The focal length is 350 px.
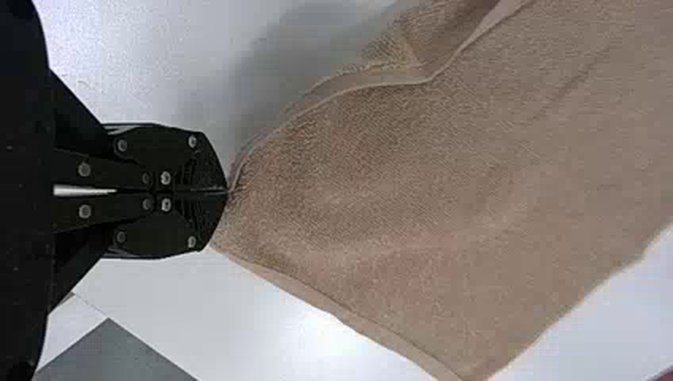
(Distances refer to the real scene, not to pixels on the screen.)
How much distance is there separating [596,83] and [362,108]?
0.535 feet

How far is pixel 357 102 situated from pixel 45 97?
166 millimetres

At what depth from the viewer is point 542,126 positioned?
0.800 feet

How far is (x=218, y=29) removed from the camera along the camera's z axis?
212 millimetres

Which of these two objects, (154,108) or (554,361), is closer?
(154,108)

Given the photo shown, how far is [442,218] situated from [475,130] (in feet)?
0.218

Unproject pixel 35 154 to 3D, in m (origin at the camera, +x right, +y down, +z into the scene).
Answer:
(-0.103, -0.012, 0.115)

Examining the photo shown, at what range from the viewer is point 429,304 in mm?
290

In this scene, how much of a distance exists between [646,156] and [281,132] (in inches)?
10.86

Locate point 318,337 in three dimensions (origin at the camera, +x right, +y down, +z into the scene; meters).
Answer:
(-0.019, 0.124, 0.286)

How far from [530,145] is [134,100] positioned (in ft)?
0.897

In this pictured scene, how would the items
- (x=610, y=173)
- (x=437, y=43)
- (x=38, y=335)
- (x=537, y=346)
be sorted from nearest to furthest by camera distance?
1. (x=38, y=335)
2. (x=437, y=43)
3. (x=610, y=173)
4. (x=537, y=346)

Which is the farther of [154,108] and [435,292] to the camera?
[435,292]

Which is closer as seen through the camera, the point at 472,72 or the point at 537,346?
the point at 472,72

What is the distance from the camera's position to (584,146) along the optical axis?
25.4 centimetres

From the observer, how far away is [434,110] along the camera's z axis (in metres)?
0.238

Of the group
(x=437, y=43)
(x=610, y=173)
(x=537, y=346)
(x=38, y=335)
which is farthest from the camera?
(x=537, y=346)

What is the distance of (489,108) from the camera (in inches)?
9.38

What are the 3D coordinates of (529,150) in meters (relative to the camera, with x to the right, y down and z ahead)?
(0.136, -0.028, 0.249)

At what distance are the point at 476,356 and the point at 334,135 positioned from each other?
25.1 centimetres

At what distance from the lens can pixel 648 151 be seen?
0.260m

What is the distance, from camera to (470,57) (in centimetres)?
22.9

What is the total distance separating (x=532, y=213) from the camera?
0.274 m
